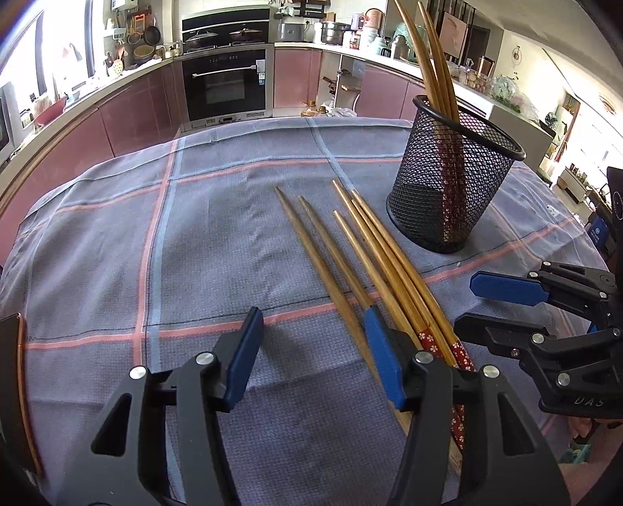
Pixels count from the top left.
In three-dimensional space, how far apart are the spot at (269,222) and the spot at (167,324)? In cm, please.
9.9 cm.
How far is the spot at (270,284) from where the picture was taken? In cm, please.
13.9 cm.
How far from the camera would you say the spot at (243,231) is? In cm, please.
16.2 cm.
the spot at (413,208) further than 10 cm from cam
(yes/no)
Yes.
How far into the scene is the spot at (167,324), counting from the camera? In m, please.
0.114 m.
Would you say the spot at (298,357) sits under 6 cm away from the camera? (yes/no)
No.
